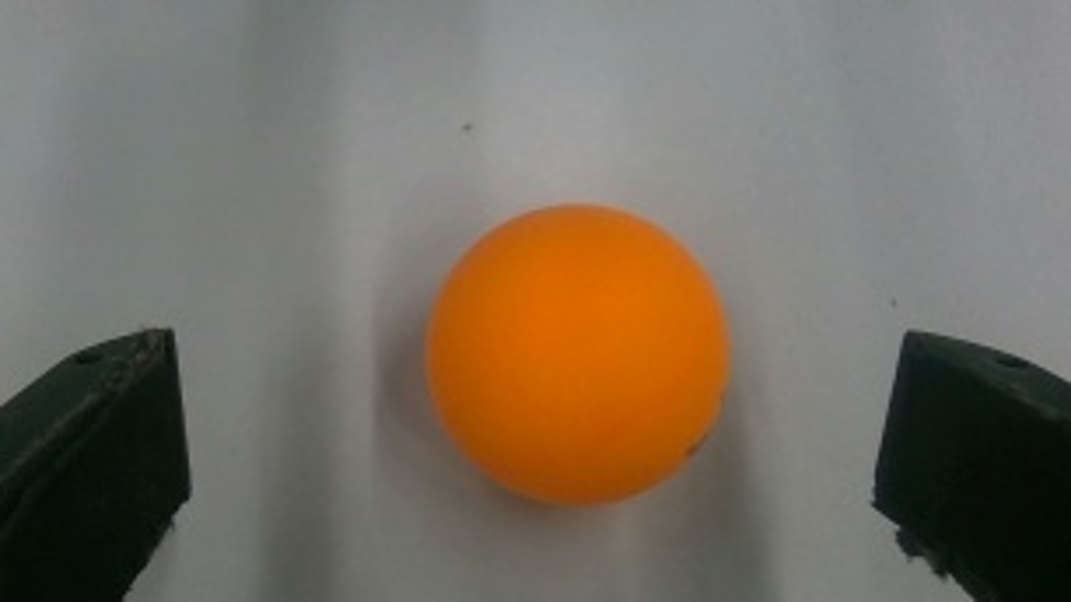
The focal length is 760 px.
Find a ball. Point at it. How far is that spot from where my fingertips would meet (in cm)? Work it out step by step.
Where the fingertips would meet: pixel (534, 354), depth ≈ 11.2 cm
Ball: pixel (582, 358), depth ≈ 8.9 cm
Ahead = object depth − fingertip depth = 8.9 − 11.2 = -2.3 cm
Right of the fingertips ≈ 0.3 cm
Down from the fingertips ≈ -0.1 cm
Distance = √(ahead² + right² + down²) = √((-2.3)² + 0.3² + (-0.1)²) = 2.3 cm
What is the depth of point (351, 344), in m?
0.12
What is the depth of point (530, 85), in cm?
13.4
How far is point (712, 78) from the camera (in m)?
0.14
